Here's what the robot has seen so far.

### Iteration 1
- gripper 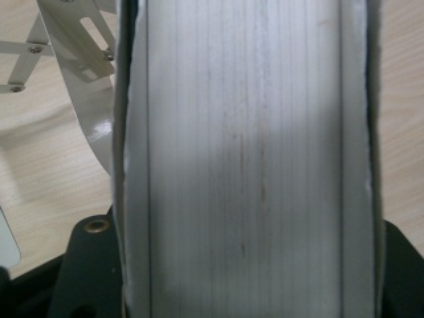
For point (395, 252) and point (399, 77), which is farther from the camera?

point (399, 77)

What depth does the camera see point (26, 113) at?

27.1 centimeters


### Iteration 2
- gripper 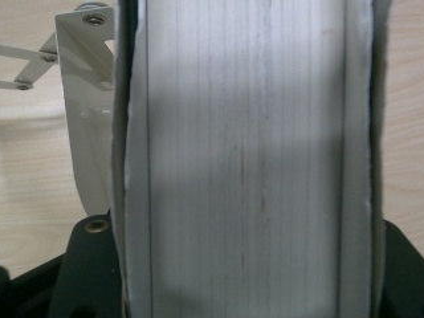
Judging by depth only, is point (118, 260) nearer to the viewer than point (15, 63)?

yes

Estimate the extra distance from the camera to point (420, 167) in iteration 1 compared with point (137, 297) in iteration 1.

26.0 centimeters

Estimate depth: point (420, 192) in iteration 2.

29.2 centimeters

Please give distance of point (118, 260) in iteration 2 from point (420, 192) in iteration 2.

31.7 centimeters

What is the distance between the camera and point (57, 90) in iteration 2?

25.3 centimeters

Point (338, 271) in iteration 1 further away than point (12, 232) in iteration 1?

no

